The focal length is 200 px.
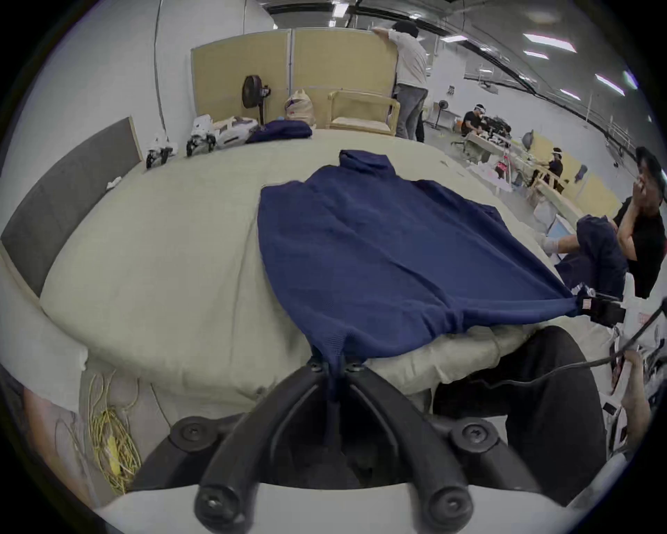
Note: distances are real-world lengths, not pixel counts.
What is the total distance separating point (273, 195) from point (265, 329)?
280 millimetres

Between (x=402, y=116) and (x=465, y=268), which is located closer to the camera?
(x=465, y=268)

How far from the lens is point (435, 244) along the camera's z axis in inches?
12.29

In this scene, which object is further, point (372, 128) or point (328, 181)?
point (372, 128)

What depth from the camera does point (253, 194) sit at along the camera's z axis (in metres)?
0.416

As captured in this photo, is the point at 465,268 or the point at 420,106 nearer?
the point at 465,268

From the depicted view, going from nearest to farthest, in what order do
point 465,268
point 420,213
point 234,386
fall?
1. point 234,386
2. point 465,268
3. point 420,213

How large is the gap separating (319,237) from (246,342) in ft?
0.580

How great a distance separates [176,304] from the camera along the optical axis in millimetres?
230

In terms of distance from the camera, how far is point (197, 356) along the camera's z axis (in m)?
0.189

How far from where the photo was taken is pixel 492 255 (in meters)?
0.285

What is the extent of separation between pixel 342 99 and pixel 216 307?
6.737 ft

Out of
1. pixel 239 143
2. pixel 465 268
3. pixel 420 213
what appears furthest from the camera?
pixel 239 143

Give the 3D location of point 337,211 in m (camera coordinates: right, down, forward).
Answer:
(0.007, -0.100, 0.340)

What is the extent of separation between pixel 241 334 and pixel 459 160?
388.7 centimetres

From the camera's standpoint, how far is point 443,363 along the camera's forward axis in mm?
207

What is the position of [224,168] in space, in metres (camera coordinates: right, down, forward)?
(-0.356, -0.326, 0.533)

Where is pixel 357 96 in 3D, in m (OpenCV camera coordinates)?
(0.231, -1.611, 1.393)

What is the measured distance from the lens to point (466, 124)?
2.958m

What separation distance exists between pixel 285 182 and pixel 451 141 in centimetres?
547.4

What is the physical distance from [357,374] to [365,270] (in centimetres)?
17.9

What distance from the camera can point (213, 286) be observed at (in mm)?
256

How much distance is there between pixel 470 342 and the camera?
0.219 metres
